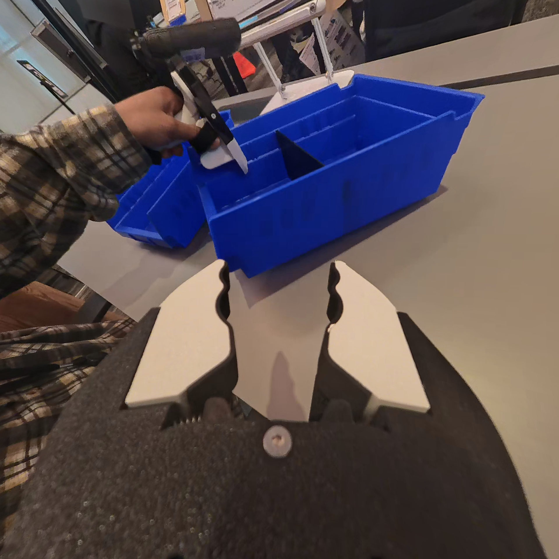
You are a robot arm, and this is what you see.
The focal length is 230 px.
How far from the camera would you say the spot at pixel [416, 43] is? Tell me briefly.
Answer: Estimated at 94.9 cm.
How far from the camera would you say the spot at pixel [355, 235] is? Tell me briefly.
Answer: Estimated at 32.7 cm.
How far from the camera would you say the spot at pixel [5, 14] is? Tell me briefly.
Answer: Estimated at 320.9 cm.
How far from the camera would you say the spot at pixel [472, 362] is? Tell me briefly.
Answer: Estimated at 21.0 cm.
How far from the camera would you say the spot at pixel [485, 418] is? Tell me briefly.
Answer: Estimated at 5.8 cm.
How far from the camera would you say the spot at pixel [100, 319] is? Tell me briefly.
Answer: Estimated at 56.3 cm.
